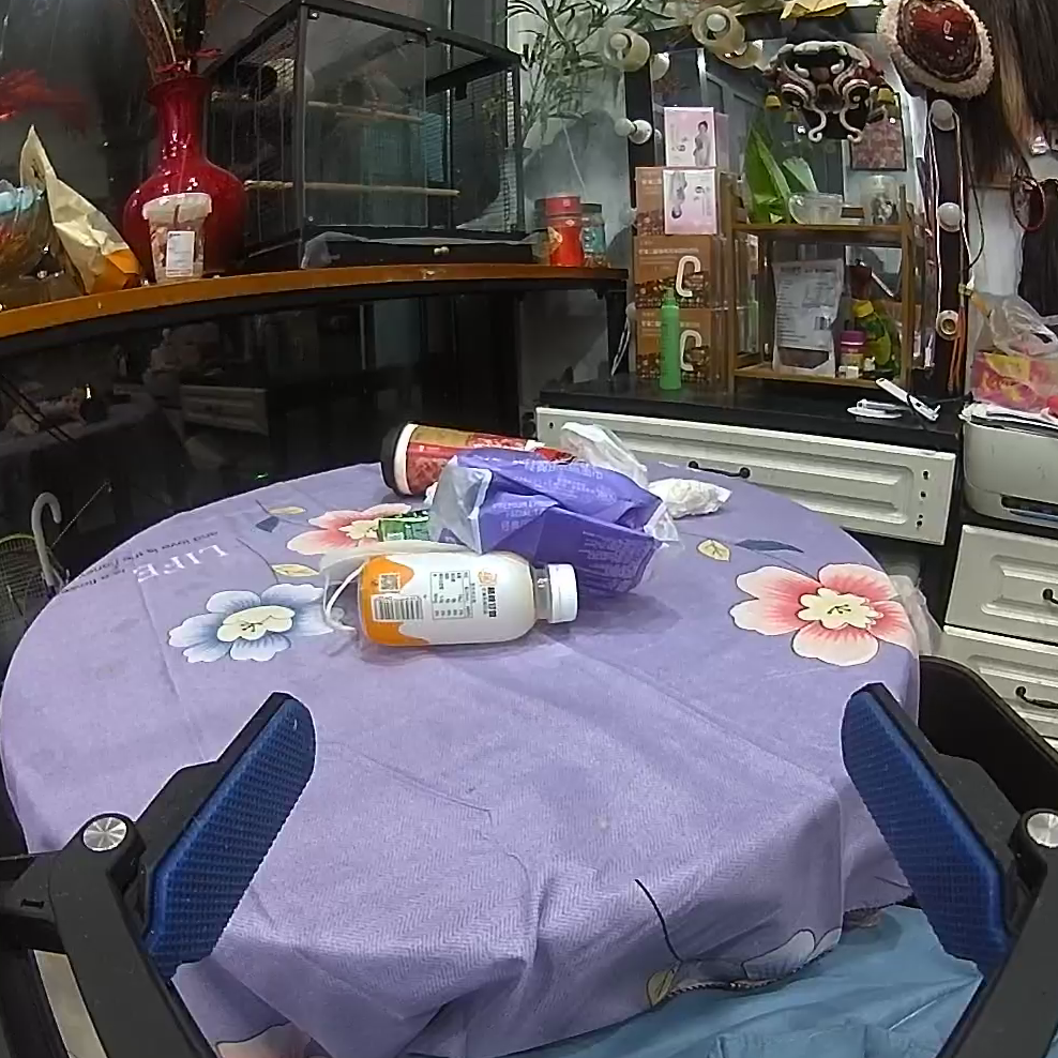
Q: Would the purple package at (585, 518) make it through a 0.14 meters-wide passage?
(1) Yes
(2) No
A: (1) Yes
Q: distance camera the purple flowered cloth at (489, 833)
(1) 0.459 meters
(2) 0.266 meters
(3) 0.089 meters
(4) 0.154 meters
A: (2) 0.266 meters
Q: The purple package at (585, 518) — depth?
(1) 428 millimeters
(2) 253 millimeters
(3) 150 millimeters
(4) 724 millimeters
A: (1) 428 millimeters
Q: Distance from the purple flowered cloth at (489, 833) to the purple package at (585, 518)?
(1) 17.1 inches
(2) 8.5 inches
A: (2) 8.5 inches
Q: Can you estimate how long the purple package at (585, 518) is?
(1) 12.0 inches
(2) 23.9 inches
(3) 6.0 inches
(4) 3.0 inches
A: (3) 6.0 inches
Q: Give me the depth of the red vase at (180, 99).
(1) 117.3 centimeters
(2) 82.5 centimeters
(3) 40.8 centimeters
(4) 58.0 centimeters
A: (2) 82.5 centimeters
